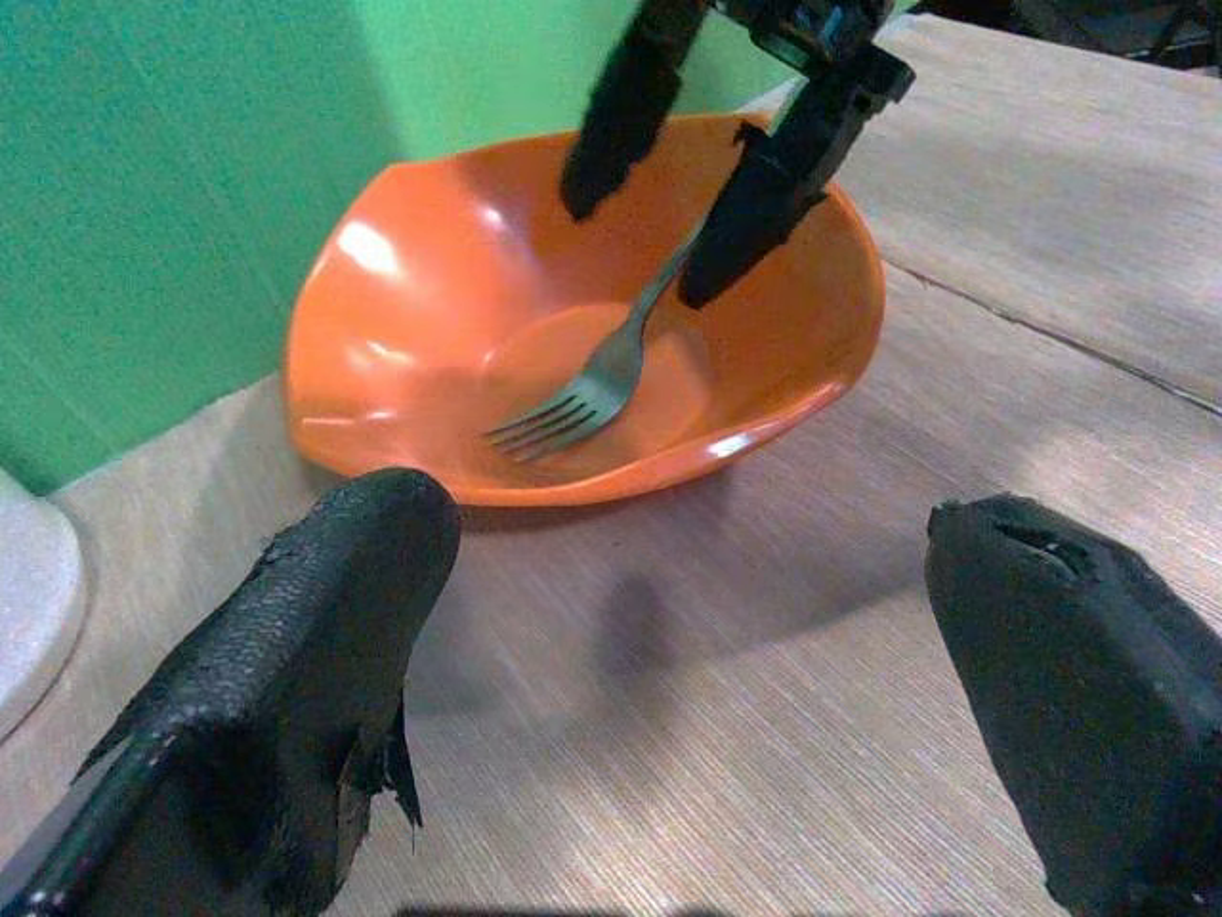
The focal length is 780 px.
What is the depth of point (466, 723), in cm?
21.0
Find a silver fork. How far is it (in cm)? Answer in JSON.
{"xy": [600, 390], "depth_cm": 27.2}
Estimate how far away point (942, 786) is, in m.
0.180
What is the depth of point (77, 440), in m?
0.291
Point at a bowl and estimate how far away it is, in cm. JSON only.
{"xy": [455, 295], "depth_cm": 30.3}
